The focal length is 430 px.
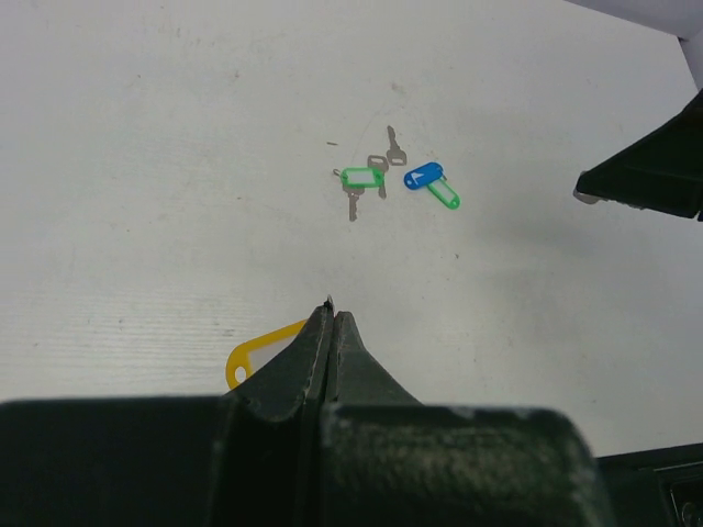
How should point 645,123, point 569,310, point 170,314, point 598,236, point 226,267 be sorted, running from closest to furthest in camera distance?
point 170,314, point 226,267, point 569,310, point 598,236, point 645,123

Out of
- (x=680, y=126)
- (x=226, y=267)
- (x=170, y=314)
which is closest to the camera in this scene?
(x=680, y=126)

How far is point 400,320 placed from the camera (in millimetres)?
431

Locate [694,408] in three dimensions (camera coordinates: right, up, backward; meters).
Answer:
(0.424, -0.173, -0.524)

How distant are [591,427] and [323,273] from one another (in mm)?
338

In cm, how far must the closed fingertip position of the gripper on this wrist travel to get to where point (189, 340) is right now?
25.2

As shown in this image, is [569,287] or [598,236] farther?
[598,236]

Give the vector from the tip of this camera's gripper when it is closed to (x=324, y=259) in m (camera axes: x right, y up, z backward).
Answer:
(-0.019, 0.026, -0.275)

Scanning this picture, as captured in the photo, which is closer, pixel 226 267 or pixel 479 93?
pixel 226 267

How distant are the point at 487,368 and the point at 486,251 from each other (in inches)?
5.18

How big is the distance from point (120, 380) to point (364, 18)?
1.640 ft

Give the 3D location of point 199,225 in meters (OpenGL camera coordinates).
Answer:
(-0.137, 0.039, -0.395)

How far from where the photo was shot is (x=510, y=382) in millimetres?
451

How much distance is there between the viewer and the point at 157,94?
0.421m

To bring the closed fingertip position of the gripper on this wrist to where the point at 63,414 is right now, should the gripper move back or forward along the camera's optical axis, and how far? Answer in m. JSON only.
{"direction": "back", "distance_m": 0.115}

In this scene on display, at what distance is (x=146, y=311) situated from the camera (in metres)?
0.358

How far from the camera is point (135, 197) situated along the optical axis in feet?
1.258

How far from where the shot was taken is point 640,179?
28.8 cm

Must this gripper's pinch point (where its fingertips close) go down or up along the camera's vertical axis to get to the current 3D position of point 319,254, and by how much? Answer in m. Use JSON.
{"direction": "up", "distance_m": 0.031}

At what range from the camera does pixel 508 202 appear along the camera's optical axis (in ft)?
1.733

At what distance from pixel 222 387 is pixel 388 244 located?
0.703 feet

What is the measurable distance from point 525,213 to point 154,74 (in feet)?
1.457

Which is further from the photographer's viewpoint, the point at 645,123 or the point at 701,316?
the point at 645,123

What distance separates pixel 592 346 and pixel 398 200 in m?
0.286

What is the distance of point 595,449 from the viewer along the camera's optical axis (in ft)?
1.511

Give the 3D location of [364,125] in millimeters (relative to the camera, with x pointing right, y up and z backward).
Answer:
(17, 163, -492)

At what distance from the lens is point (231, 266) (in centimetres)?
39.3
